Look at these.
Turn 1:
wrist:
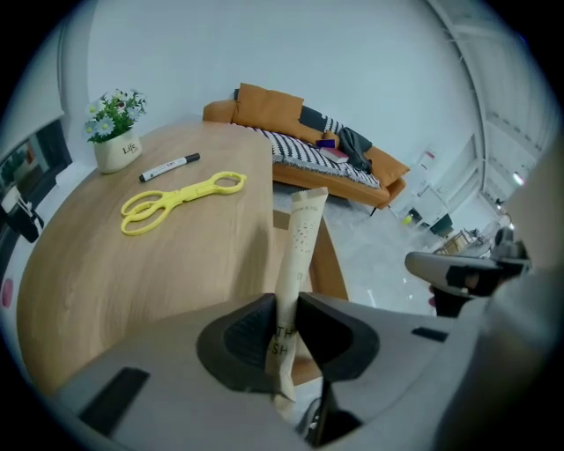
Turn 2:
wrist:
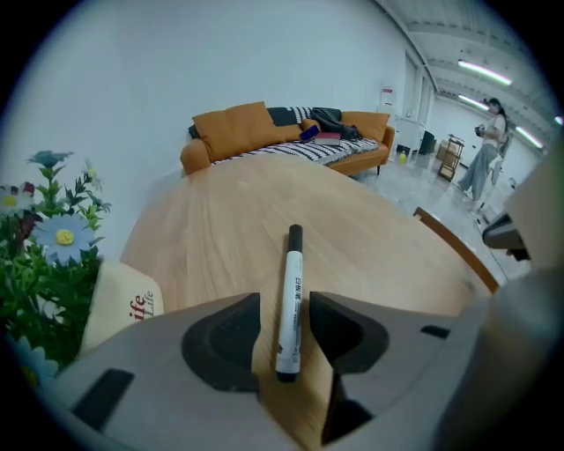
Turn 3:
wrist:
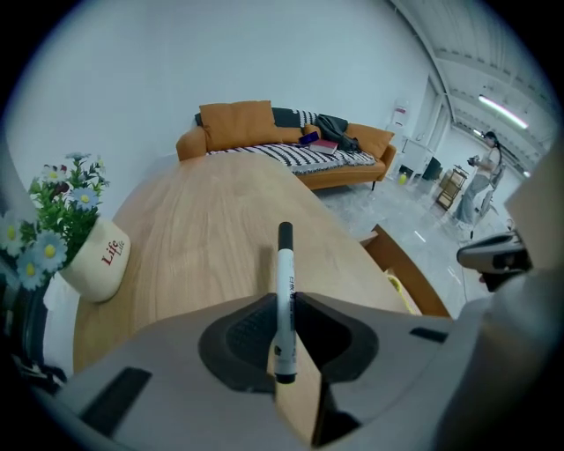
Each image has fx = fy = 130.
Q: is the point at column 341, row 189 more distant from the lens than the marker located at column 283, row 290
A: Yes.
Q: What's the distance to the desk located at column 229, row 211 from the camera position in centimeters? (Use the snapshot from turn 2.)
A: 21.3 cm.
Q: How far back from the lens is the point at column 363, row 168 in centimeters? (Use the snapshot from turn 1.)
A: 102.8 cm.
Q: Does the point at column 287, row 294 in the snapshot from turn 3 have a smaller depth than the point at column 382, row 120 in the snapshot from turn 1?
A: Yes.
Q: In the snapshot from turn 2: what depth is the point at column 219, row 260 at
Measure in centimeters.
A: 14.6 cm.
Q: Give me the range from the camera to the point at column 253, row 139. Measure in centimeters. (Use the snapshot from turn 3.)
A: 79.3 cm.
